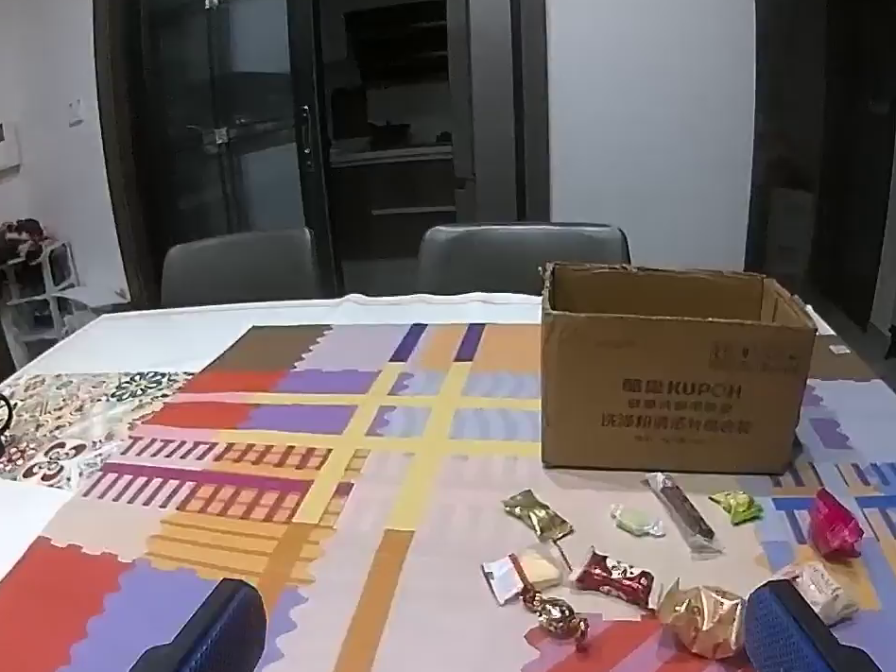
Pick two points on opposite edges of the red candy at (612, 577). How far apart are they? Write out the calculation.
True size ≈ 5.3 cm
Edge pixels: (580, 568), (653, 589)
Size in pixels = √((653 - 580)² + (589 - 568)²) = 76 px
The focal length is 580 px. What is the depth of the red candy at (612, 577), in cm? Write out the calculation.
Depth = focal length · true size / size in pixels = 580 · 5.3 / 76 = 40.4 cm
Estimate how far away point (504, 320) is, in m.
0.864
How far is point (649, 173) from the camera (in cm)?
150.9
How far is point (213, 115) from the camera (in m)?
1.608
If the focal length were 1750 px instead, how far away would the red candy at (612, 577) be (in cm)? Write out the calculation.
Depth = focal length · true size / size in pixels = 1750 · 5.3 / 76 = 122.0 cm
